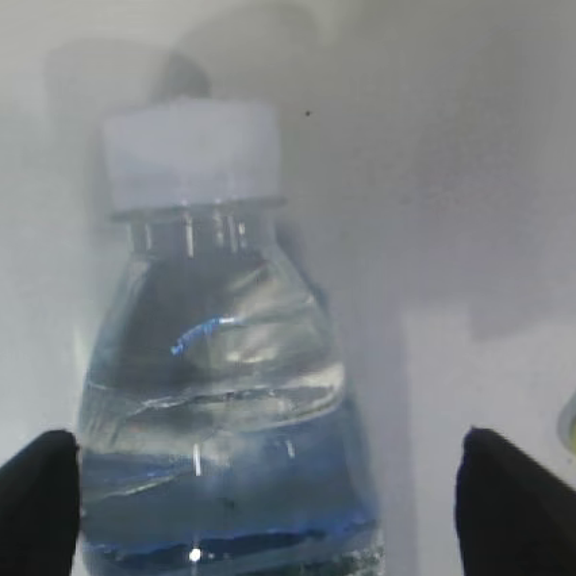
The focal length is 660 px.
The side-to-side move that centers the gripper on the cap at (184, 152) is 0.6 in to the left.
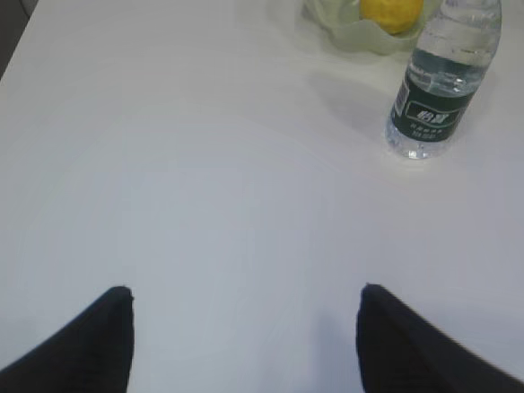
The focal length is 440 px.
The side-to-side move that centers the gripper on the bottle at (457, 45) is 6.1 in to the right.
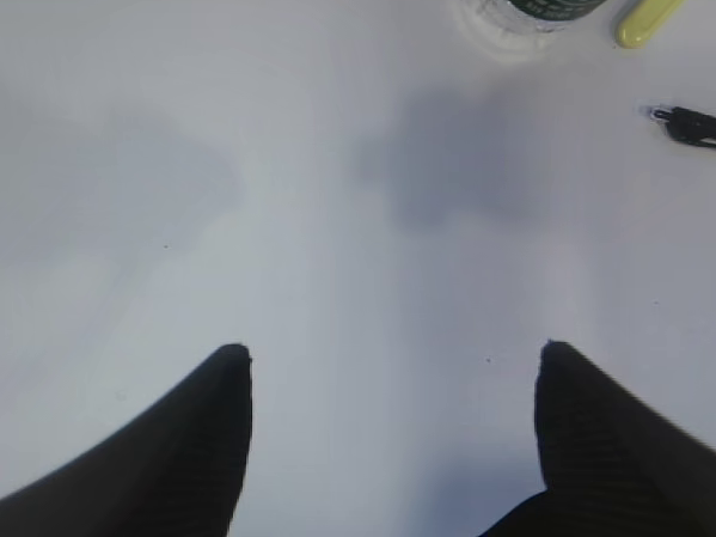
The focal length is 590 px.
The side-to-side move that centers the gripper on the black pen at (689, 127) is 5.7 in to the right.
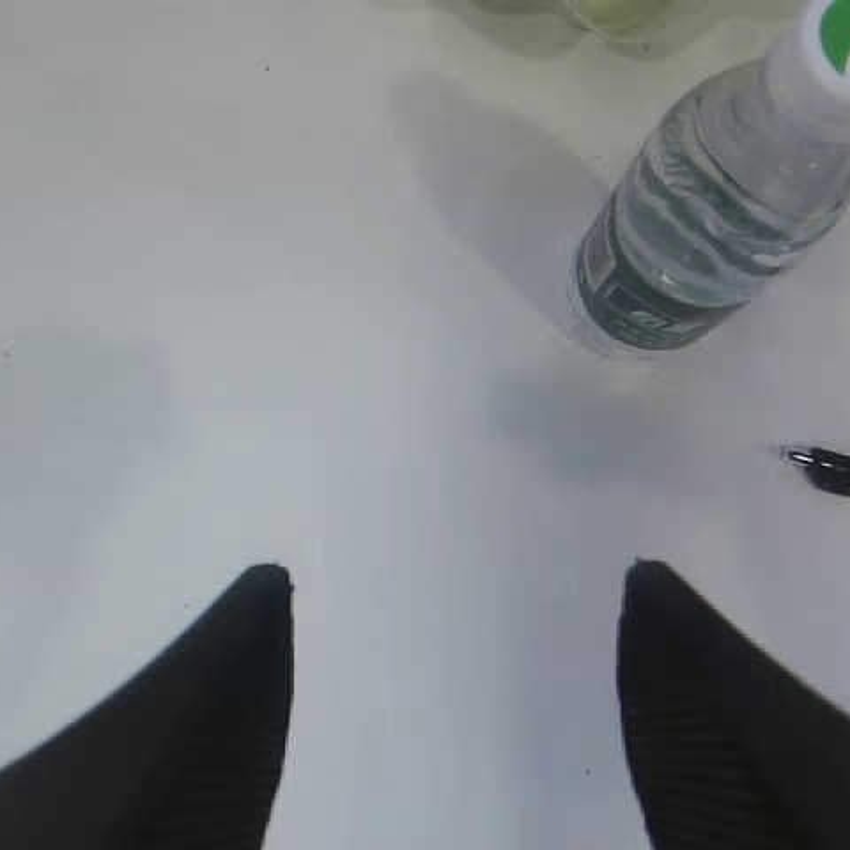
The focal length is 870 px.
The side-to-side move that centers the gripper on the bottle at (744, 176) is 2.9 in to the right.
